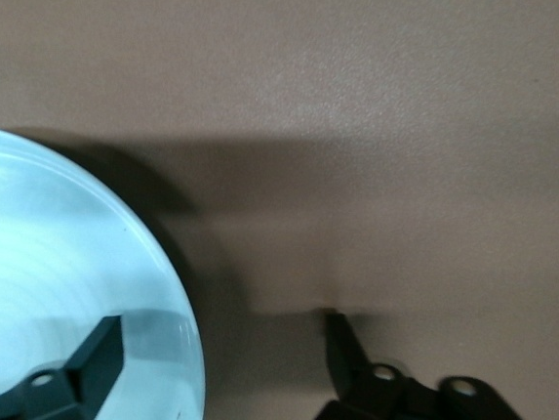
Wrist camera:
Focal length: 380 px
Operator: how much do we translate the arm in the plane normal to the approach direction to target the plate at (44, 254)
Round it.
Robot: That's 7 cm left and 3 cm up.
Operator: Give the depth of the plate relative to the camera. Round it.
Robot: Estimated at 15 cm.
